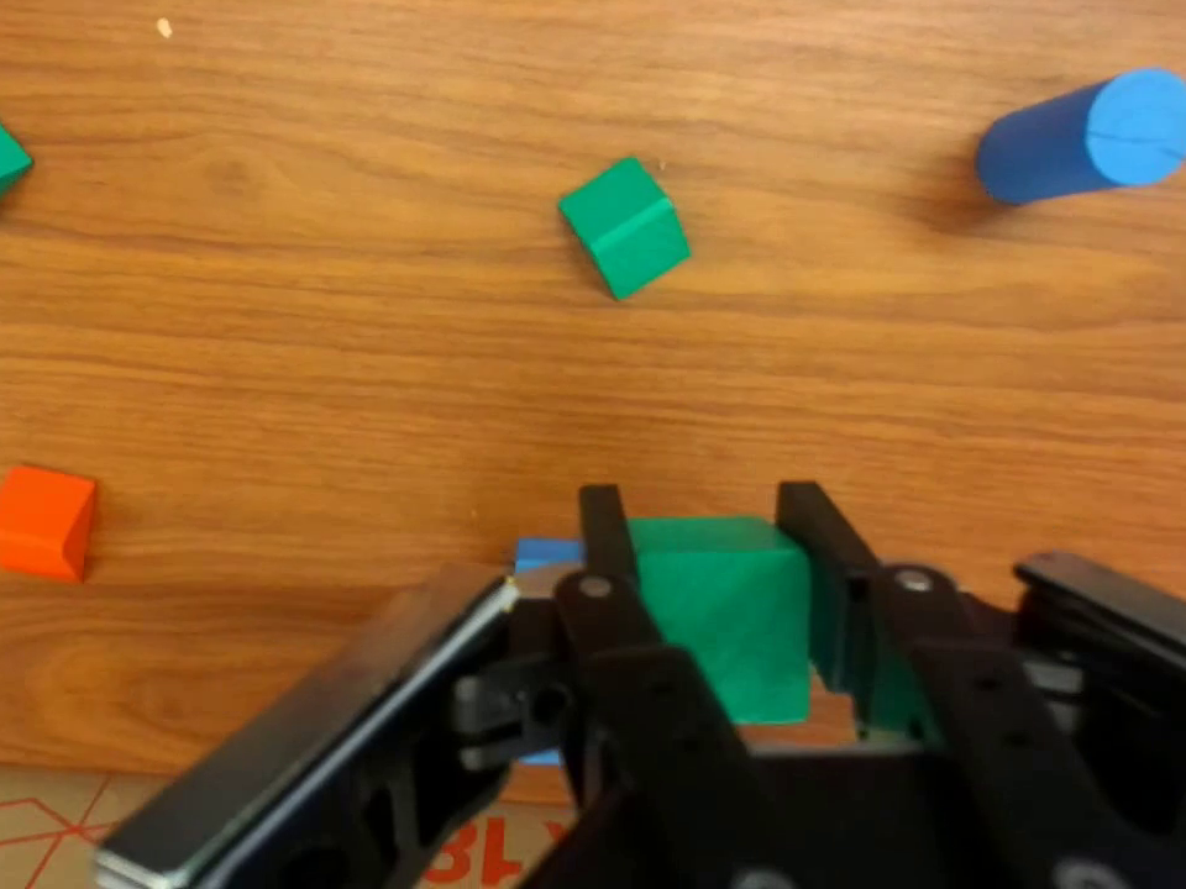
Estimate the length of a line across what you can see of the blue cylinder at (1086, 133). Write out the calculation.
Physical span ≈ 2.8 cm
Endpoints: (1073, 93), (1105, 188)
Apparent span = √((1105 - 1073)² + (188 - 93)²) = 100 px
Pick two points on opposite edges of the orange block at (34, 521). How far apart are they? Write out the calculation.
Physical span ≈ 3.7 cm
Endpoints: (25, 571), (45, 470)
Apparent span = √((45 - 25)² + (571 - 470)²) = 103 px
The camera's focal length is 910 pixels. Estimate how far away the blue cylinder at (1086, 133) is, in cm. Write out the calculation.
Depth = focal length × physical span / apparent span = 910 × 2.8 / 100 = 25.5 cm
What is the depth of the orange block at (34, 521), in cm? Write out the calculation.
Depth = focal length × physical span / apparent span = 910 × 3.7 / 103 = 32.7 cm
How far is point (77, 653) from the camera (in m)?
0.34
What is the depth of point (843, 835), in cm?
8.4
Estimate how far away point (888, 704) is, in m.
0.12
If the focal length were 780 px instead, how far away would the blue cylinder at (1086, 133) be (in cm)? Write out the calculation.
Depth = focal length × physical span / apparent span = 780 × 2.8 / 100 = 21.8 cm
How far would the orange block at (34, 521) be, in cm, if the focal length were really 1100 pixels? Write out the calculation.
Depth = focal length × physical span / apparent span = 1100 × 3.7 / 103 = 39.5 cm
